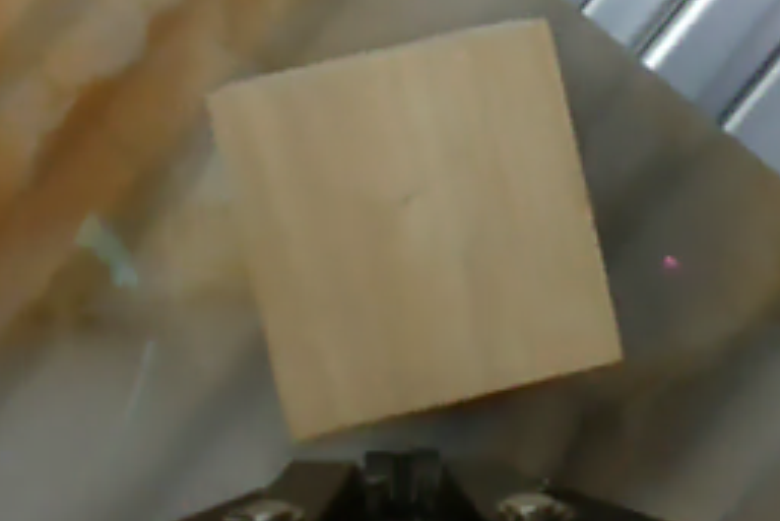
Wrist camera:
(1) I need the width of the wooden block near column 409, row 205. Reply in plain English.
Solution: Around 5.8 cm, I'd say.
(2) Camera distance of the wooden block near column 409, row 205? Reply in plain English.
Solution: Somewhere near 23.2 cm.
